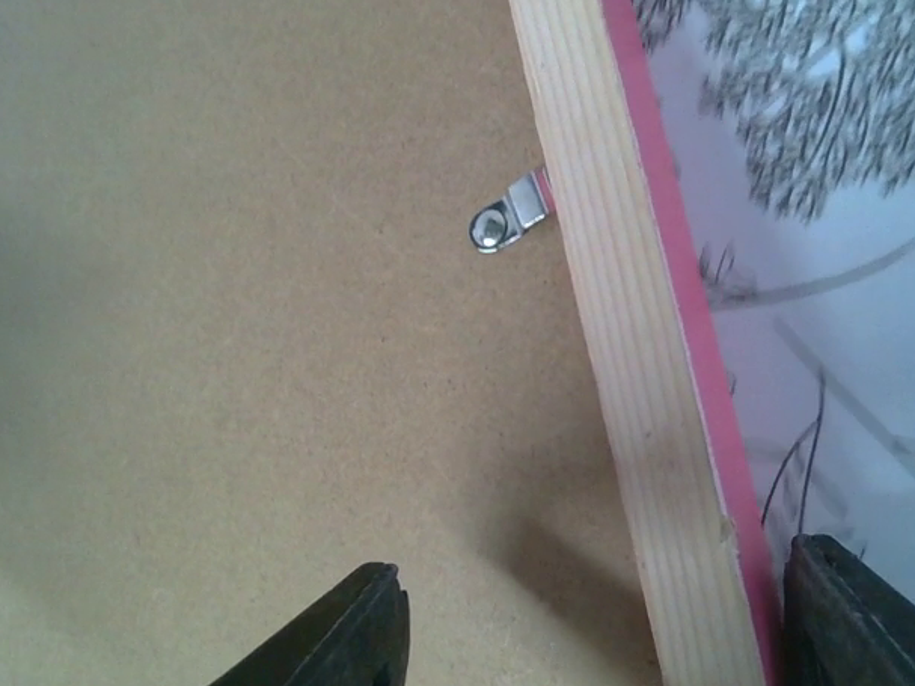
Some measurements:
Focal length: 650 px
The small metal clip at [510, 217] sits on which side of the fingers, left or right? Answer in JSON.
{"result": "left"}
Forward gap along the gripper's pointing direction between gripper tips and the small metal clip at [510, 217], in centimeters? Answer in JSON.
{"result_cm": 4.5}
